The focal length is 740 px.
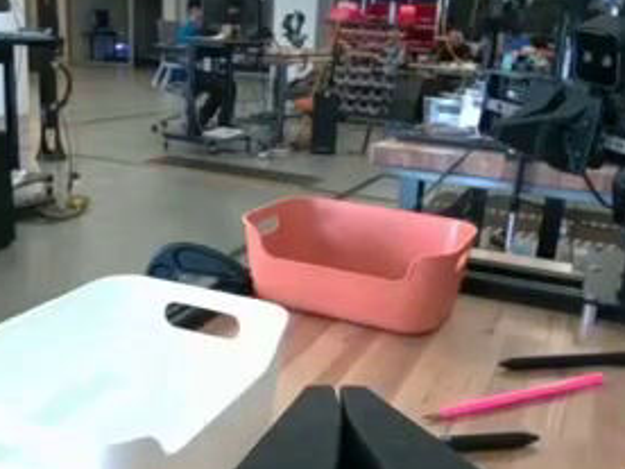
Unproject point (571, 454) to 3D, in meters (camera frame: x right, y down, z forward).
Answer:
(0.168, 0.143, 0.473)

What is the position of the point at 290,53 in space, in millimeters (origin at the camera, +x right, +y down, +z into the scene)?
(-160, -1267, 5301)

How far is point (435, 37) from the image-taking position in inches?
203.80

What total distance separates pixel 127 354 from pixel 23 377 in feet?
0.280

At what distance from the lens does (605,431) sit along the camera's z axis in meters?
0.508

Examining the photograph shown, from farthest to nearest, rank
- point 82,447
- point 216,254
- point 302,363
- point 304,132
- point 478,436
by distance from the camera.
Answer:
point 304,132
point 216,254
point 302,363
point 478,436
point 82,447

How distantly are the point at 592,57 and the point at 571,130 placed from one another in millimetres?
52

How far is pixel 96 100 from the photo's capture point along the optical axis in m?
5.718

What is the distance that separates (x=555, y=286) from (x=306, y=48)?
4.743 metres

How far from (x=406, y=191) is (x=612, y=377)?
4.163ft

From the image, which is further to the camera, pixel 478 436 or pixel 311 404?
pixel 478 436

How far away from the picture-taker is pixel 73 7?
5441 mm

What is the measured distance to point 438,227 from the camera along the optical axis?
0.734 m

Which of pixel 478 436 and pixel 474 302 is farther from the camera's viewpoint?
pixel 474 302

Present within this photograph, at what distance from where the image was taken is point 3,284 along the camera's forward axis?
3.067 metres

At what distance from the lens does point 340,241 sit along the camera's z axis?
0.783m

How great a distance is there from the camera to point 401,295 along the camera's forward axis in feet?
2.089

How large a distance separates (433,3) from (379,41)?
43.5 cm

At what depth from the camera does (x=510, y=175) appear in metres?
1.764

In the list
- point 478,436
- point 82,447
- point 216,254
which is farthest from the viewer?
point 216,254

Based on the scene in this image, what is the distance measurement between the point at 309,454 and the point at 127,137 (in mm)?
5915

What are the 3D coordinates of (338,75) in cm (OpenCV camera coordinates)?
(17.9, -113.0, 541.3)

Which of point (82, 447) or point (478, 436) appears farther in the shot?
point (478, 436)
